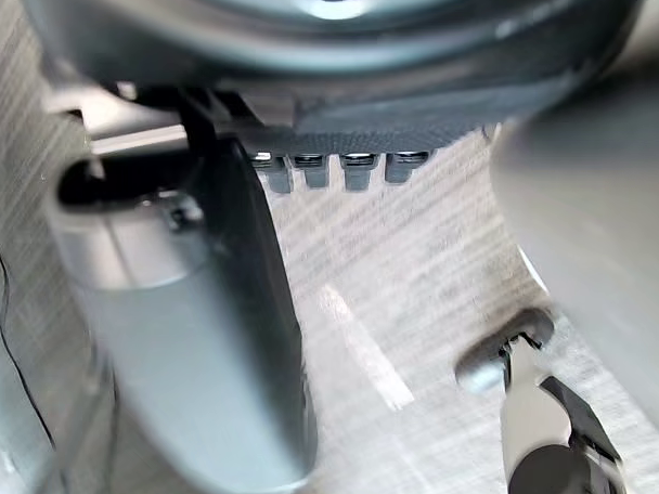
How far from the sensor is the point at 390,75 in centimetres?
5.3

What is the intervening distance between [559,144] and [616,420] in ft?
2.552

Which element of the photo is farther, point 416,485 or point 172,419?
point 416,485

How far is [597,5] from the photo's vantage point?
50 millimetres

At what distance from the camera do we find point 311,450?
90 millimetres

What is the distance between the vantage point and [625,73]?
0.066m

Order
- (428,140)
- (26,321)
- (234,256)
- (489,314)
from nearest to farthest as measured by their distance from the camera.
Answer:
(234,256)
(428,140)
(489,314)
(26,321)

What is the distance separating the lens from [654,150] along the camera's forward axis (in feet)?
0.232

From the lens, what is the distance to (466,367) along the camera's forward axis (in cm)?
64.3

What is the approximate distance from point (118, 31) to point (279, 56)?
0.072ft

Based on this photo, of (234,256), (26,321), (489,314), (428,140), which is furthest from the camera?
(26,321)

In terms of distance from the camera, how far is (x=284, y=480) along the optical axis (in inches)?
3.00

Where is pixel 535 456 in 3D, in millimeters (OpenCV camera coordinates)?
(213, 217, 336)

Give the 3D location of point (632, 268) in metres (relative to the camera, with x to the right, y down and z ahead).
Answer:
(0.080, 0.006, 0.086)

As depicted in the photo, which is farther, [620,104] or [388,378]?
[388,378]

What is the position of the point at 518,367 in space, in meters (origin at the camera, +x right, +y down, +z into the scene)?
(0.299, 0.191, 0.517)

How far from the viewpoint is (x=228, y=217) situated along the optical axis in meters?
0.057

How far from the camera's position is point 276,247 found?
0.079 m

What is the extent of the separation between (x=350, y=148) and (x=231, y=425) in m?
0.071

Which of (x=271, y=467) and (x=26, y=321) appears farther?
(x=26, y=321)

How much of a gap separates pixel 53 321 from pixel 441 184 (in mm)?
1218

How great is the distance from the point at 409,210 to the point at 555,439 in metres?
0.410

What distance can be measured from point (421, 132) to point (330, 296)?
66.7 cm
